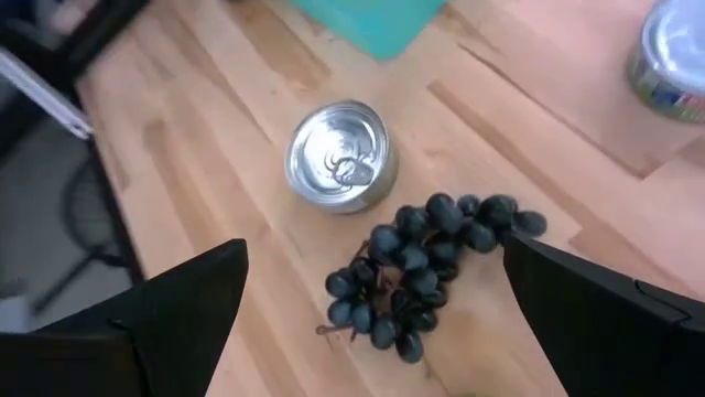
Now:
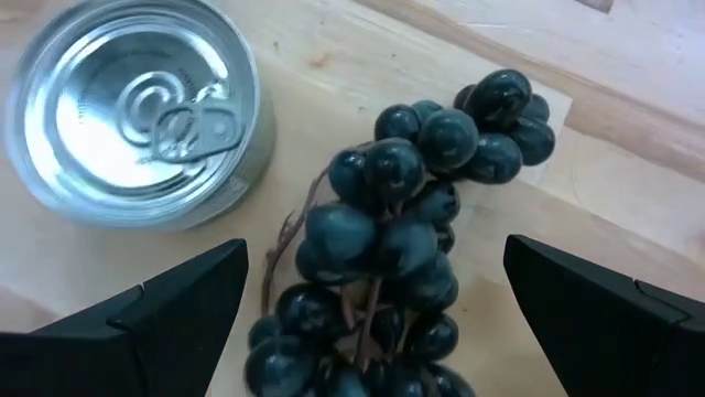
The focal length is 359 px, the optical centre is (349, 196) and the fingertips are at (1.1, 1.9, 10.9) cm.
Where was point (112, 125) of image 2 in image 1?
[323, 157]
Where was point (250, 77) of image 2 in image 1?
[382, 157]
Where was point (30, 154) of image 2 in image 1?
[290, 162]
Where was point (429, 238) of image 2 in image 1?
[422, 258]
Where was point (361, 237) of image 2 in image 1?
[392, 246]
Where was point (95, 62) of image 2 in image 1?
[326, 128]
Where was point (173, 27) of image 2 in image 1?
[362, 120]
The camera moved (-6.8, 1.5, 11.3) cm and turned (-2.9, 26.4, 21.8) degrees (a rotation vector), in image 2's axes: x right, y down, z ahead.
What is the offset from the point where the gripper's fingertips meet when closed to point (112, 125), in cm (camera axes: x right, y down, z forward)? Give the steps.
Same point in image 1: (323, 157)
Lens distortion: small
Corrected for the turn = (323, 157) rotated by (2.9, -26.4, -21.8) degrees = (121, 181)
Disparity in y = 181 - 125 = 56 px
Pixels from centre = 181 - 196 = -15 px
Depth = (focal length * move down - pixels from centre * move ahead) / disparity = (359 * 1.5 - (-15) * 11.3) / 56 = (538.5 - (-169.5)) / 56 = 708 / 56 = 12.6 cm
Right of the camera = (x - centre x) * depth / focal length = (112 - 349) * 12.6 / 359 = -8.3 cm
Down from the camera = (y - centre y) * depth / focal length = (125 - 196) * 12.6 / 359 = -2.5 cm
Offset = (right, down, depth) - fingertips = (-8.3, -2.5, 12.6) - (1.1, 1.9, 10.9) = (-9.4, -4.4, 1.7) cm
Between the fingers? no
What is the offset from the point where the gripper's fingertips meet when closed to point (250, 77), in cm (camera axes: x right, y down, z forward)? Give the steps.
Same point in image 1: (382, 157)
Lens distortion: small
Corrected for the turn = (382, 157) rotated by (2.9, -26.4, -21.8) degrees = (191, 158)
Disparity in y = 158 - 77 = 81 px
Pixels from centre = 158 - 196 = -38 px
Depth = (focal length * move down - pixels from centre * move ahead) / disparity = (359 * 1.5 - (-38) * 11.3) / 81 = (538.5 - (-429.4)) / 81 = 967.9 / 81 = 11.9 cm
Right of the camera = (x - centre x) * depth / focal length = (250 - 349) * 11.9 / 359 = -3.3 cm
Down from the camera = (y - centre y) * depth / focal length = (77 - 196) * 11.9 / 359 = -3.9 cm
Offset = (right, down, depth) - fingertips = (-3.3, -3.9, 11.9) - (1.1, 1.9, 10.9) = (-4.4, -5.8, 1.0) cm
Between the fingers? no
